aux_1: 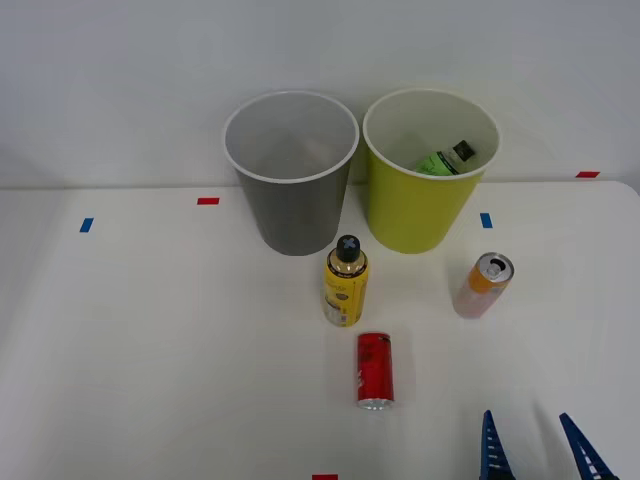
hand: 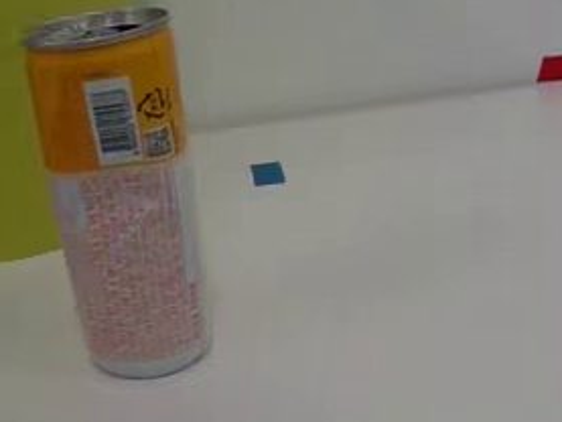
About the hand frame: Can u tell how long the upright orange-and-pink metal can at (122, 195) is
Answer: 13.9 cm
